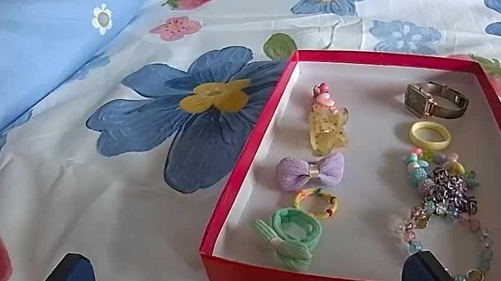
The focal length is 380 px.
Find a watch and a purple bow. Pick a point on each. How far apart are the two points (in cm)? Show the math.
Watch: at (450, 103), depth ≈ 34.1 cm
Purple bow: at (294, 172), depth ≈ 26.4 cm
Offset across the image ≈ 18.3 cm
Depth offset = 34.1 - 26.4 = 7.7 cm
Total distance = sqrt(offset across the image^2 + depth offset^2) = sqrt(18.3^2 + 7.7^2) = 19.9 cm
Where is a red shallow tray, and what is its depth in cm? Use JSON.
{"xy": [223, 270], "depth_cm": 20.6}
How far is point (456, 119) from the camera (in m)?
0.31
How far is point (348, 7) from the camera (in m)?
0.57
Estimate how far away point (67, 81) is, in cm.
50.2
